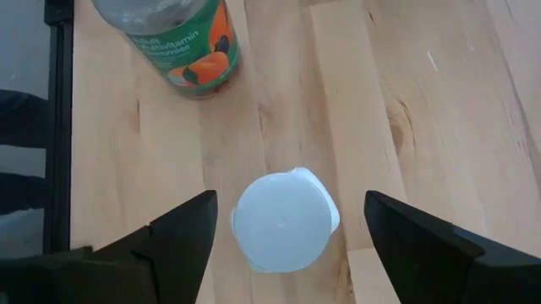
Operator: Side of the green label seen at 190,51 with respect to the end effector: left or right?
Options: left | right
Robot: left
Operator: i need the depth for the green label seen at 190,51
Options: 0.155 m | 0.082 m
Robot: 0.155 m
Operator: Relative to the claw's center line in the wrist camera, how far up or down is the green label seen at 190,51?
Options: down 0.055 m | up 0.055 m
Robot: up 0.055 m
